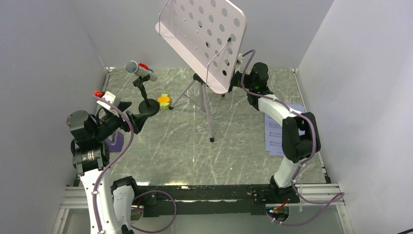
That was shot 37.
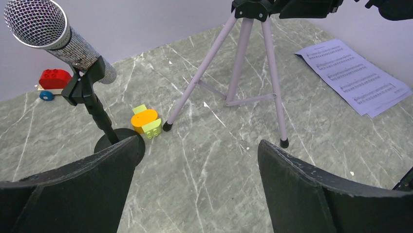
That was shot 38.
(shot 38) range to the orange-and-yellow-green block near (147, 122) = 48.8 cm
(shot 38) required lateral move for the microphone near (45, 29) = left
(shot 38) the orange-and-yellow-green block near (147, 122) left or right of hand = left
